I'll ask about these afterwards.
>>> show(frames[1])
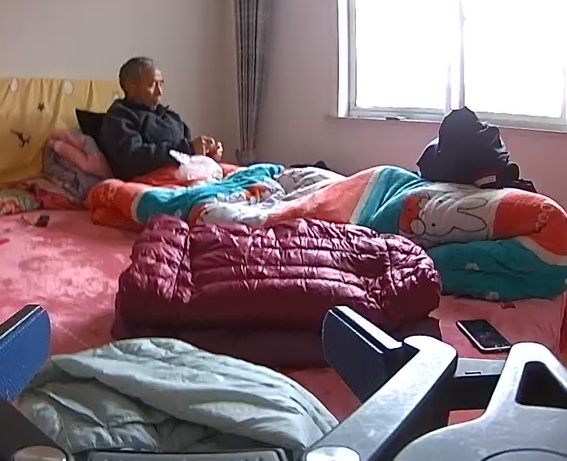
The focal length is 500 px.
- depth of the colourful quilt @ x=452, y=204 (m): 1.01
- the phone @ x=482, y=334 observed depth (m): 0.78
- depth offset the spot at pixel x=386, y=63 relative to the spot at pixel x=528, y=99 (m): 0.41
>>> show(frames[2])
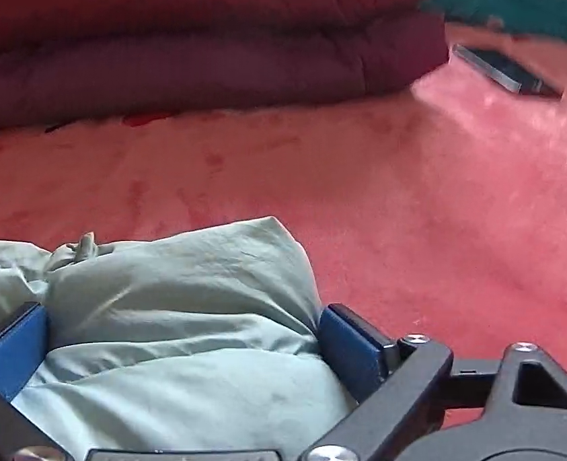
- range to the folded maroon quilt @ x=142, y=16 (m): 0.34
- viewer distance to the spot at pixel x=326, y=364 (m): 0.13
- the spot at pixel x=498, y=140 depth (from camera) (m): 0.36
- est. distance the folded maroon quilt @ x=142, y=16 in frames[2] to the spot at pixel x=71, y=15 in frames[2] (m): 0.05
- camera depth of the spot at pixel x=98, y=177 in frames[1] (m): 1.78
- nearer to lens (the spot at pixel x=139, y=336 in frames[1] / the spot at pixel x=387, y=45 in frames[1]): spot at pixel x=139, y=336 in frames[1]
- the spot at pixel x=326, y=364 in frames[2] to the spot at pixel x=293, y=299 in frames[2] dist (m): 0.02
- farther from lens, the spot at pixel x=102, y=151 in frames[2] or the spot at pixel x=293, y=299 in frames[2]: spot at pixel x=102, y=151 in frames[2]
